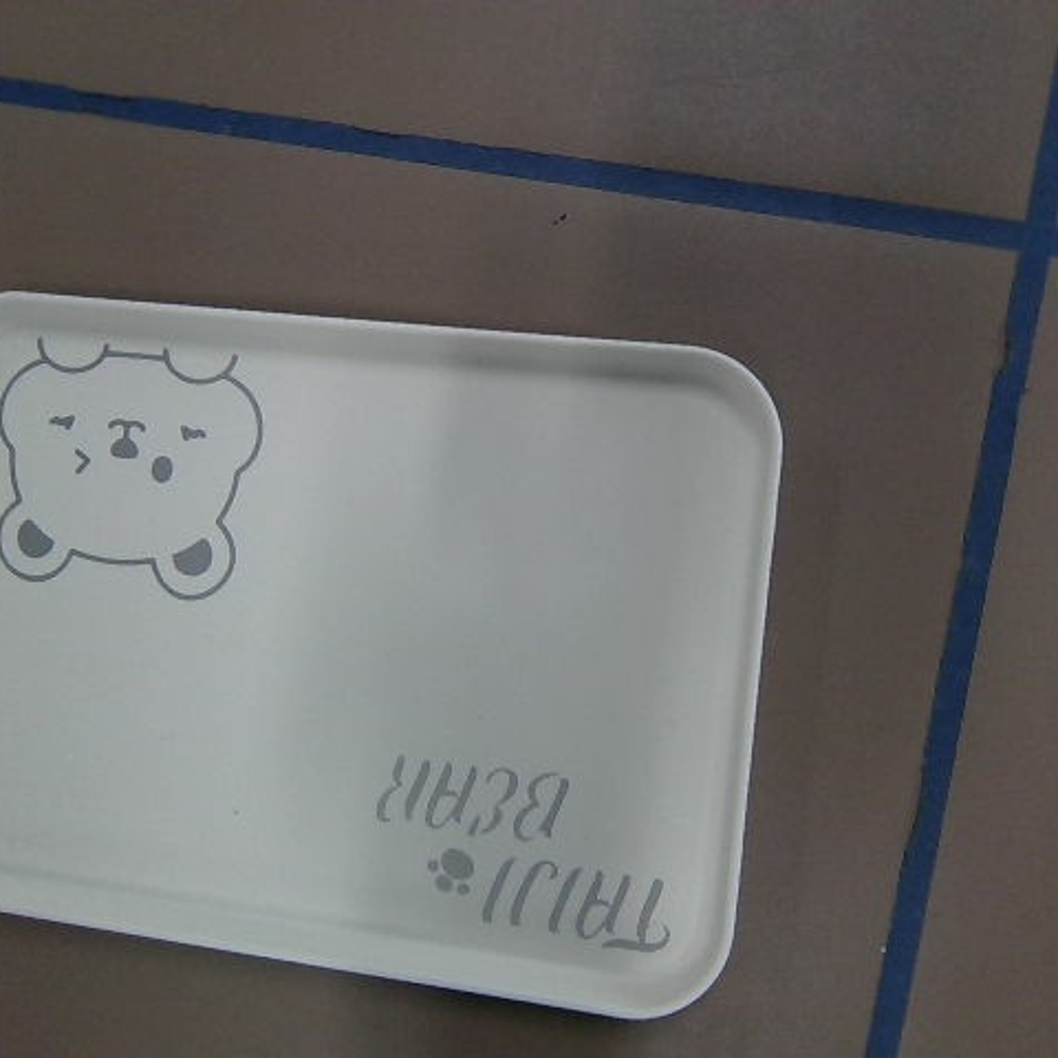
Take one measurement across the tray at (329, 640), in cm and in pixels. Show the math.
Physical size ~ 22.6 cm
Edges: (295, 960), (362, 322)
Apparent size = sqrt((362 - 295)**2 + (960 - 322)**2) = 642 px
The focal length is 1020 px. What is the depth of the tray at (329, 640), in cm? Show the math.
Depth = focal length * physical size / apparent size = 1020 * 22.6 / 642 = 35.9 cm
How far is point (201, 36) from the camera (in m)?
0.381
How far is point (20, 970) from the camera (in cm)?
37.4
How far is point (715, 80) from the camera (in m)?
0.356
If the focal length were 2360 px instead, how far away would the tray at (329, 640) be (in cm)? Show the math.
Depth = focal length * physical size / apparent size = 2360 * 22.6 / 642 = 83.1 cm
